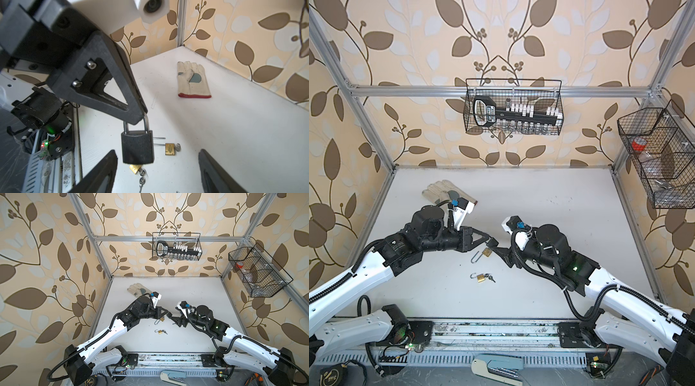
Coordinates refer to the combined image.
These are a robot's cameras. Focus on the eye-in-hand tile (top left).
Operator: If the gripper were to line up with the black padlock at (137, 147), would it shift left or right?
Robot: Left.
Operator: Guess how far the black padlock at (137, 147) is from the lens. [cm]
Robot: 10.4 centimetres.
